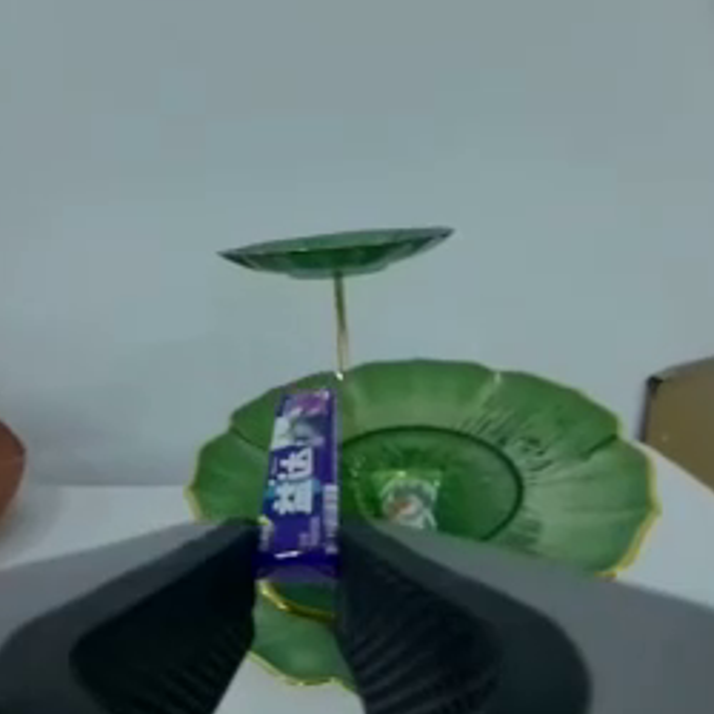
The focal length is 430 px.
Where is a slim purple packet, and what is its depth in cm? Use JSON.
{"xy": [301, 512], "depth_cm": 11.0}
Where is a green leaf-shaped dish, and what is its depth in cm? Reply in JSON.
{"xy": [535, 466], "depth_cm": 18.5}
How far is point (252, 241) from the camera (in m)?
0.55
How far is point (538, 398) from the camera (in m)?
0.22
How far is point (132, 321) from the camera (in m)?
0.56
